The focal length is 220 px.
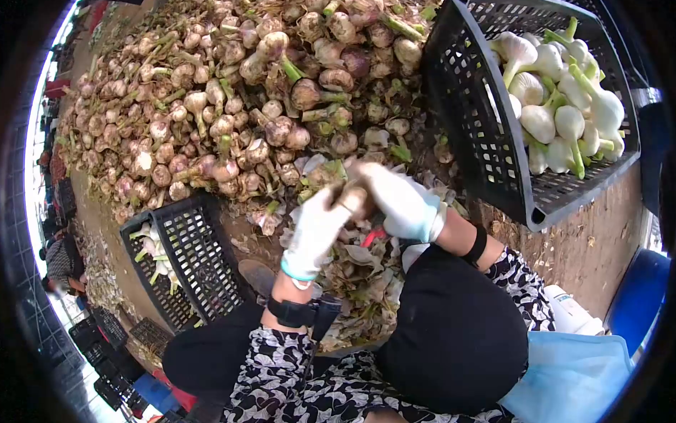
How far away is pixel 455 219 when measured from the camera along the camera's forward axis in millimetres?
266

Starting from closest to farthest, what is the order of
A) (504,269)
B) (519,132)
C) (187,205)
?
(519,132), (504,269), (187,205)

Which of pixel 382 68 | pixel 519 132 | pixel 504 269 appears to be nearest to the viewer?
pixel 519 132

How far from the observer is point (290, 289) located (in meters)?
0.258

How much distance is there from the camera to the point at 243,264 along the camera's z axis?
575mm

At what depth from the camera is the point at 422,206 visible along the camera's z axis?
0.261m

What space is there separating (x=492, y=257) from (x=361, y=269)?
304mm

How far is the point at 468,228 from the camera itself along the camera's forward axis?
10.28 inches

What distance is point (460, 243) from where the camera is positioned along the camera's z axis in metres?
0.259

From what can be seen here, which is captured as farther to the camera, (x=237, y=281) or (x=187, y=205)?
(x=237, y=281)

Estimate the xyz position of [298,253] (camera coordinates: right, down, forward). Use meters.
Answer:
(-0.048, 0.051, 0.261)

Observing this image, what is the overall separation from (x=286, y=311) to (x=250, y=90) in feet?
1.541

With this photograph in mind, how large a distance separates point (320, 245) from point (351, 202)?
0.209 feet

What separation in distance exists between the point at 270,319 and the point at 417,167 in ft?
1.402

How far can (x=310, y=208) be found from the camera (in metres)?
0.288

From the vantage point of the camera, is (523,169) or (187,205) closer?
(523,169)

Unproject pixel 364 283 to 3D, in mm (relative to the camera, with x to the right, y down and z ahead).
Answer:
(61, 167, 494)

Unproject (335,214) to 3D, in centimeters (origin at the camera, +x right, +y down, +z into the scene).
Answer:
(-0.3, 0.4, 26.8)

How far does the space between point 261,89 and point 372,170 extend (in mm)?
369

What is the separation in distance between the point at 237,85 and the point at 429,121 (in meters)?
0.449

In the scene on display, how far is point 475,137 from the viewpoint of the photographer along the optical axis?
280 mm

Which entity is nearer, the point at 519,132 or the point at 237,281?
the point at 519,132

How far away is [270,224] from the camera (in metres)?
0.552
